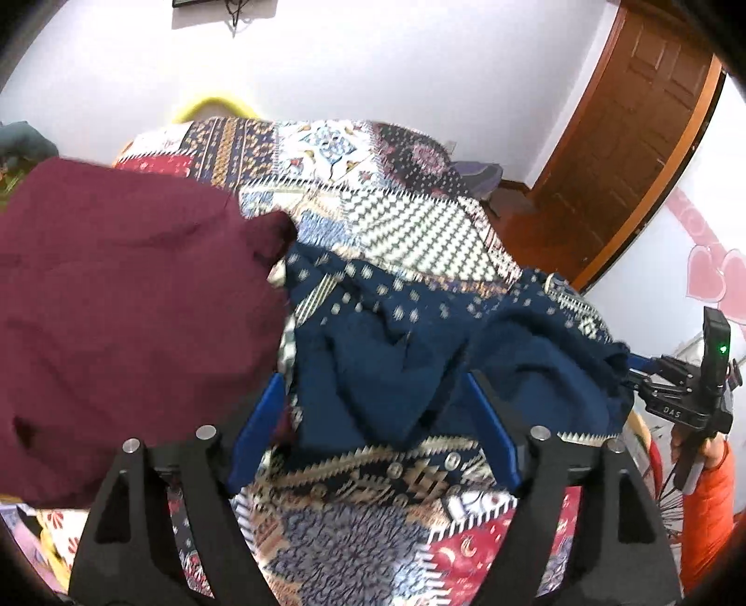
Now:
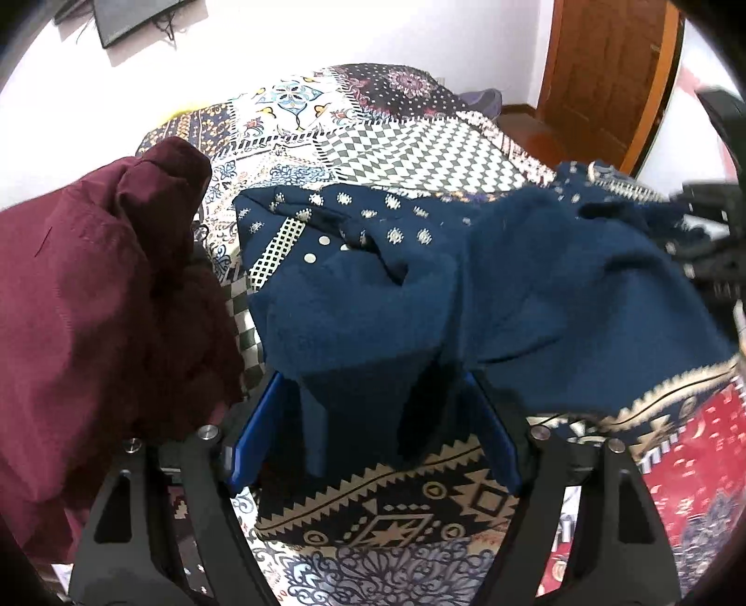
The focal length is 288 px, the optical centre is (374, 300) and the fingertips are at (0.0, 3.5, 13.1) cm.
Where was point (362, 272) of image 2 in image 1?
[371, 330]
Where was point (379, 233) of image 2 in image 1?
[387, 308]
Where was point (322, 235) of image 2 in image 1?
[345, 293]
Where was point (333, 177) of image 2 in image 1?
[355, 244]
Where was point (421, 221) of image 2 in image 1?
[413, 304]
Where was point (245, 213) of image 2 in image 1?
[294, 260]
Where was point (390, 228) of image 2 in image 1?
[394, 307]
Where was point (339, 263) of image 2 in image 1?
[356, 320]
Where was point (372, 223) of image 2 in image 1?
[383, 299]
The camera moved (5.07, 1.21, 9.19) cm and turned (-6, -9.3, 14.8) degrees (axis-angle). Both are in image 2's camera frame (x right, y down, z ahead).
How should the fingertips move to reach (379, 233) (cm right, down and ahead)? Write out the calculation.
Match in image 1: (387, 308)
Lens distortion: small
Corrected for the turn = (387, 308) rotated by (6, 9.3, -14.8) degrees = (432, 268)
Disparity in x = 432 - 379 = 53 px
Pixels from centre = 432 - 374 = 58 px
Depth = (focal length * move right - pixels from centre * move ahead) / disparity = (288 * 5.07 - 58 * 9.19) / 53 = (1460.16 - 533.02) / 53 = 927.14 / 53 = 17.5 cm
Right of the camera = (x - centre x) * depth / focal length = (379 - 374) * 17.5 / 288 = 0.3 cm
Down from the camera = (y - centre y) * depth / focal length = (233 - 300) * 17.5 / 288 = -4.1 cm
From the fingertips = (right, down, depth) - fingertips = (0.3, -4.1, 17.5) - (0.0, 3.5, 13.1) = (0.3, -7.6, 4.4) cm
Would closing now pinch that exact spot? no
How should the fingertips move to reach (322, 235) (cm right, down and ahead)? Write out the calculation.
Match in image 1: (345, 293)
Lens distortion: small
Corrected for the turn = (345, 293) rotated by (6, 9.3, -14.8) degrees = (387, 265)
Disparity in x = 387 - 322 = 65 px
Pixels from centre = 387 - 374 = 13 px
Depth = (focal length * move right - pixels from centre * move ahead) / disparity = (288 * 5.07 - 13 * 9.19) / 65 = (1460.16 - 119.47) / 65 = 1340.69 / 65 = 20.6 cm
Right of the camera ~ -3.8 cm
Down from the camera ~ -4.8 cm
From the fingertips = (right, down, depth) - fingertips = (-3.8, -4.8, 20.6) - (0.0, 3.5, 13.1) = (-3.8, -8.3, 7.5) cm
Would closing now pinch that exact spot? no
